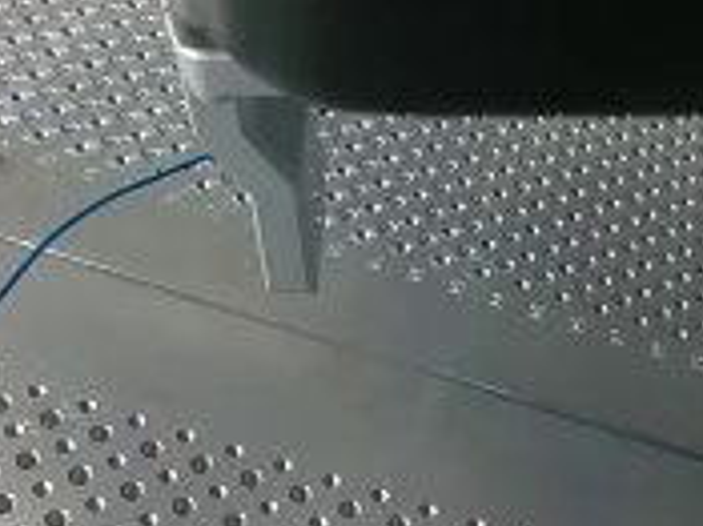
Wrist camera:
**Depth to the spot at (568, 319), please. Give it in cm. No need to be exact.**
The camera is separated from the spot at (568, 319) by 57 centimetres.

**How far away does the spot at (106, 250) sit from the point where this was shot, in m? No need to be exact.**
From the lens, the spot at (106, 250) is about 0.55 metres away.

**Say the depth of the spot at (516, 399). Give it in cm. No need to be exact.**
Seen from the camera, the spot at (516, 399) lies at a depth of 53 centimetres.

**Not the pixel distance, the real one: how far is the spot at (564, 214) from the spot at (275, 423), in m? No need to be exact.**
The estimated distance from the spot at (275, 423) to the spot at (564, 214) is 0.21 metres.

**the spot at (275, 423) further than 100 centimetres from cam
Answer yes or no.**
No

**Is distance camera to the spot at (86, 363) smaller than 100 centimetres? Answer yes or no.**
Yes

